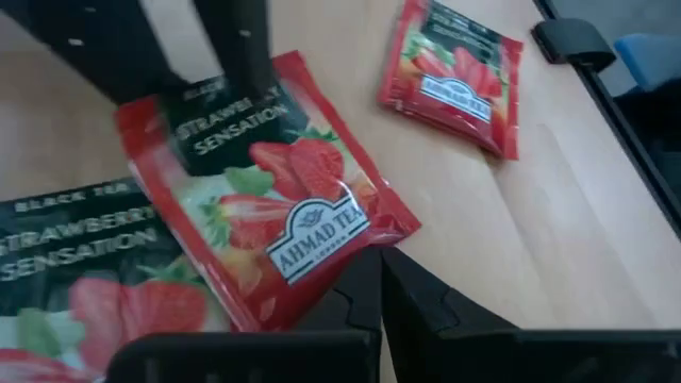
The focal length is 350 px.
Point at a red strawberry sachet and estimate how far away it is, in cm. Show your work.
Position in the image: (450, 78)
Edge pixels: (392, 45), (517, 101)
Size in the image = √((517 - 392)² + (101 - 45)²) = 137 px
True size ≈ 6.3 cm
Distance = focal length × true size / size in the image = 350 × 6.3 / 137 = 16.1 cm
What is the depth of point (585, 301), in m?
0.125
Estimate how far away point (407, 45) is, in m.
0.149
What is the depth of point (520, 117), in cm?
15.7
